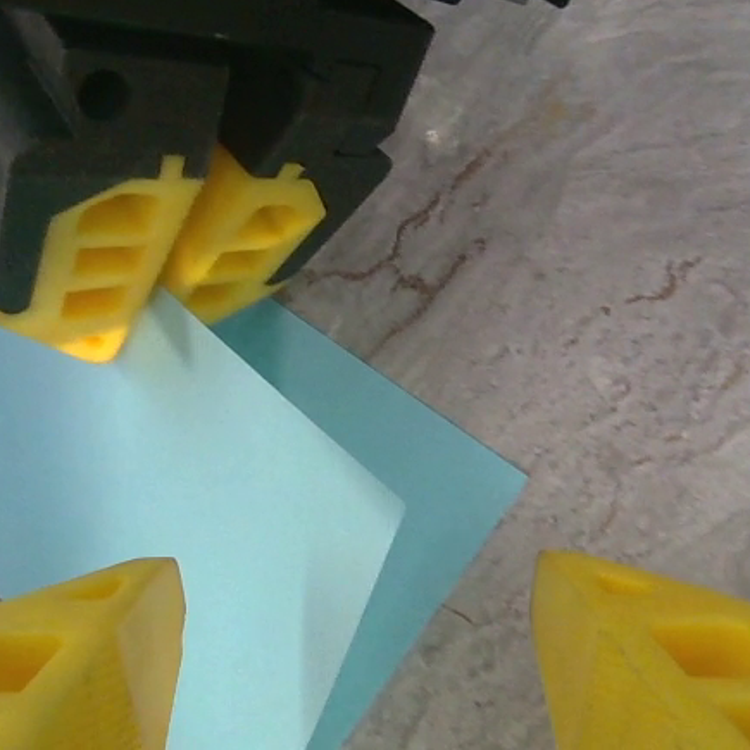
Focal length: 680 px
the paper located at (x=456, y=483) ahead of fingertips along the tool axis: 4.3 cm
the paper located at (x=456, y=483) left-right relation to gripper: Right
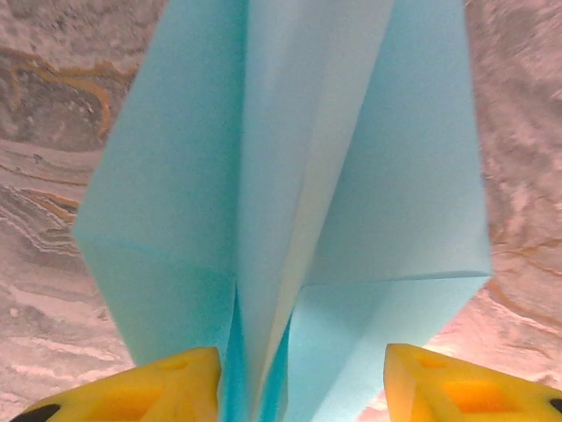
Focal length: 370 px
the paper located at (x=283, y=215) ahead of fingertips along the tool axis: 2.8 cm
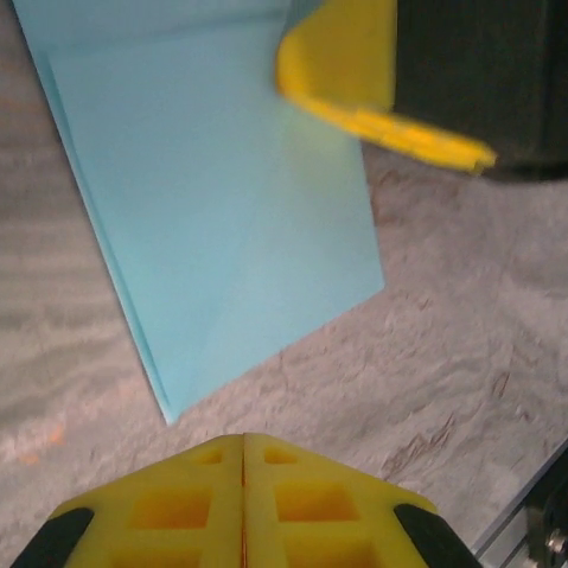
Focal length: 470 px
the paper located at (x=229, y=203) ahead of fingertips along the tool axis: 6.3 cm
